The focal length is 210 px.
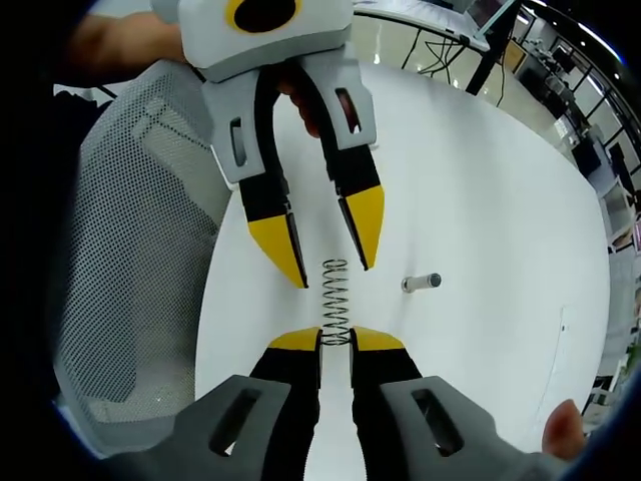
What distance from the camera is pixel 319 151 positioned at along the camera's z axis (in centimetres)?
24.6

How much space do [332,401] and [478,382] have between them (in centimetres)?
18.1

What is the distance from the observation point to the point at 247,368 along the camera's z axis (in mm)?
173

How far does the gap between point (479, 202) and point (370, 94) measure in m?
0.23

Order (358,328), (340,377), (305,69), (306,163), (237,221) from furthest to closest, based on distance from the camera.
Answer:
1. (306,163)
2. (237,221)
3. (340,377)
4. (358,328)
5. (305,69)

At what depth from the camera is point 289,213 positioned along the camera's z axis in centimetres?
11.1

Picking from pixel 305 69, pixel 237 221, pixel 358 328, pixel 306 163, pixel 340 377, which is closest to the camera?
pixel 305 69

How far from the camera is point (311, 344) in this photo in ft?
0.29

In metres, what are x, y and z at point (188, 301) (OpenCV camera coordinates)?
(-0.175, 0.079, 0.218)

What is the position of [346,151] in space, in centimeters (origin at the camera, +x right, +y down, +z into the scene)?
(0.9, -4.3, 9.9)

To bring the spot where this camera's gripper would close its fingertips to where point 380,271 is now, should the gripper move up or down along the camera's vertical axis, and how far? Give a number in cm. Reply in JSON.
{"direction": "up", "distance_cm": 2.9}

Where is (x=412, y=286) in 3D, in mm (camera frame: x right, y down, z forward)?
(77, 44, 182)

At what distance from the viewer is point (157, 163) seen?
6.19 inches

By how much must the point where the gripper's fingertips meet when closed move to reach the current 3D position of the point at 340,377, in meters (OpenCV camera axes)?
(0.007, 0.072, 0.048)

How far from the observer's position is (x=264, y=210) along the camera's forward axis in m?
0.10

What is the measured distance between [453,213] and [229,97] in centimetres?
25.1

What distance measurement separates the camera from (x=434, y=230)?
219 mm

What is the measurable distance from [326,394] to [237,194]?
0.773 feet

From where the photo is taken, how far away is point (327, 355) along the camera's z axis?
0.593ft

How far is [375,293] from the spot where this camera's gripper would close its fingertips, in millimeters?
85

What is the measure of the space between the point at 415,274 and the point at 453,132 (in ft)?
0.80

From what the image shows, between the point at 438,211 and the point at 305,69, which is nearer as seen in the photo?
the point at 305,69

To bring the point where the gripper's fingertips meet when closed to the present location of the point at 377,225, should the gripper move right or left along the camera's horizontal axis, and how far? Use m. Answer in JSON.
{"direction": "right", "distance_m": 0.022}

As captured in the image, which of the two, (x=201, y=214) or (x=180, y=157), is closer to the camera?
(x=180, y=157)

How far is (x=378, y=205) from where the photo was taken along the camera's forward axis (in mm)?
107

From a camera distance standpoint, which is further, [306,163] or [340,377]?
[306,163]

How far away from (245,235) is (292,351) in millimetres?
159
